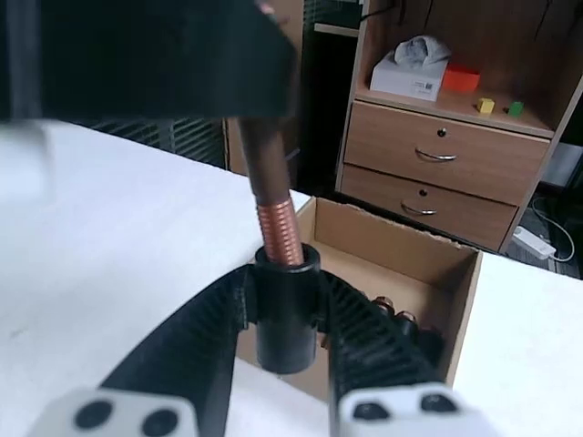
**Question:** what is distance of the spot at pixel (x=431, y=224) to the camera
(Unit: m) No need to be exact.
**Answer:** 1.26

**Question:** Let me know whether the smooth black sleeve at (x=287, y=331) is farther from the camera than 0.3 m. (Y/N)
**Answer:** N

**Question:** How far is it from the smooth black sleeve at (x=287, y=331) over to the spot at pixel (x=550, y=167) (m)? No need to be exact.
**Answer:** 2.08

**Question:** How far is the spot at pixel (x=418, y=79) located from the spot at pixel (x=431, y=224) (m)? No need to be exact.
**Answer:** 0.43

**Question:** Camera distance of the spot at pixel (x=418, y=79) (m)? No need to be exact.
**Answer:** 1.12

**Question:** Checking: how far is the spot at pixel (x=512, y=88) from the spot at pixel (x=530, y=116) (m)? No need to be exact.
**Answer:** 0.20

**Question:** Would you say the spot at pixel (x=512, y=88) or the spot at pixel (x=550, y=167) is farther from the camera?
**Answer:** spot at pixel (x=550, y=167)

